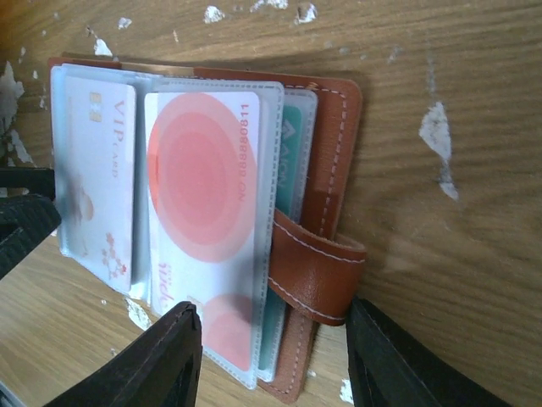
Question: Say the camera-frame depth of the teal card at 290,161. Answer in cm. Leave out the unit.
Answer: 9.1

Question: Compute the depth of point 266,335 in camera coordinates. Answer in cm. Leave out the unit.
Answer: 10.5

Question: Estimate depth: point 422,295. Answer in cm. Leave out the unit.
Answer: 8.6

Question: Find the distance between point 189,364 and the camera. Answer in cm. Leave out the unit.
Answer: 8.7

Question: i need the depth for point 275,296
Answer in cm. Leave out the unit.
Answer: 10.0

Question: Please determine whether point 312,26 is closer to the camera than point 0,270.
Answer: yes

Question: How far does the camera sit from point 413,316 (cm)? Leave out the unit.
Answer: 8.8

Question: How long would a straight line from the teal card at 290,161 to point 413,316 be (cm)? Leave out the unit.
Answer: 5.3

